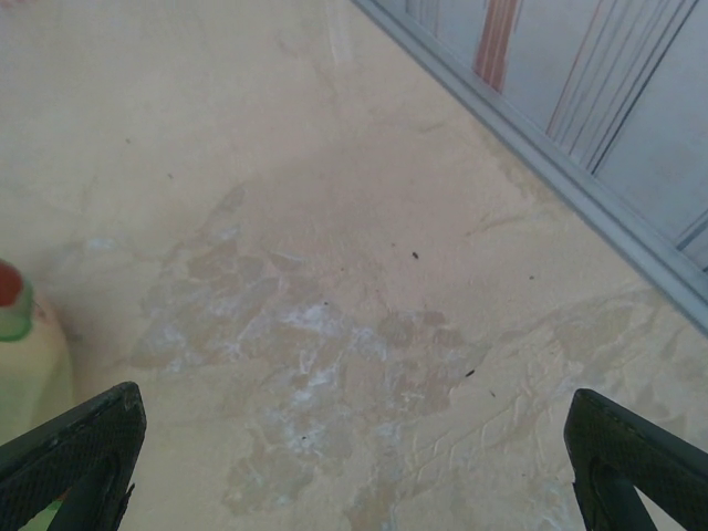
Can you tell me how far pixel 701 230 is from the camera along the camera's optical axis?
24.9 centimetres

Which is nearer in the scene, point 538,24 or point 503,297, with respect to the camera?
point 503,297

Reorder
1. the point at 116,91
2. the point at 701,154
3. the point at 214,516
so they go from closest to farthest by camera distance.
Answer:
1. the point at 214,516
2. the point at 701,154
3. the point at 116,91

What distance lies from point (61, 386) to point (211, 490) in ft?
0.259

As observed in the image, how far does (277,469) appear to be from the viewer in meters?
0.184

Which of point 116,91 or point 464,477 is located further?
point 116,91

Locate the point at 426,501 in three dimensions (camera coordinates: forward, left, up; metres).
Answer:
(0.175, -0.030, -0.096)

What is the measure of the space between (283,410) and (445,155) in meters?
0.172

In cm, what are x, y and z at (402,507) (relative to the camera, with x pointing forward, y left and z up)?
(17.4, -2.0, -9.8)

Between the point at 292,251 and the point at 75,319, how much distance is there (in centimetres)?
11.8

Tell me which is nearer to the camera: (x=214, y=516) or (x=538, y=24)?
(x=214, y=516)

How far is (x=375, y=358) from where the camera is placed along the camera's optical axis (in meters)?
0.205

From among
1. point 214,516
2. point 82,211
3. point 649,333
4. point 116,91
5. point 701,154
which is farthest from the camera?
point 116,91

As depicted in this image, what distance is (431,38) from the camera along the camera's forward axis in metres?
0.382

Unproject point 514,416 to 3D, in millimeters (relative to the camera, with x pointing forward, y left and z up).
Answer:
(188, -71, -67)

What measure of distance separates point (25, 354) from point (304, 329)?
4.50 inches

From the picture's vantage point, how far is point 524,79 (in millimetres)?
311

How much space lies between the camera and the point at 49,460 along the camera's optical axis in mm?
66

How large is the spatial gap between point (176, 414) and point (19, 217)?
16.9cm

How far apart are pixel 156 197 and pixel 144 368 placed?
0.350ft

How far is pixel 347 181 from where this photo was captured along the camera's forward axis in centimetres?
25.8

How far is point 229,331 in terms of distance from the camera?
0.711 feet

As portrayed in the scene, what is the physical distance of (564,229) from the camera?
0.232 metres
